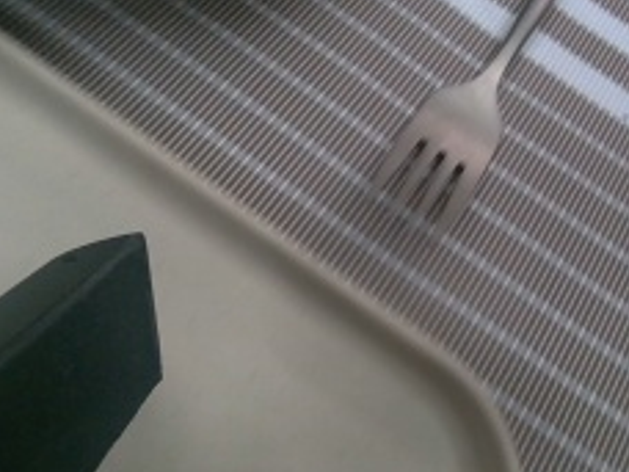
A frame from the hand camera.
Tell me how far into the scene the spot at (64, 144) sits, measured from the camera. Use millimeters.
Around 141 millimeters.
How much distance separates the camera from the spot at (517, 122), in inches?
Around 6.2 inches.
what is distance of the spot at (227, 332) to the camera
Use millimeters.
Around 132 millimeters.
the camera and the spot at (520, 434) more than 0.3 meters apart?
No.
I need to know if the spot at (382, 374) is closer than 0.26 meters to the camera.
Yes.
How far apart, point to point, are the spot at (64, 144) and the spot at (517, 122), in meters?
Around 0.112 meters.
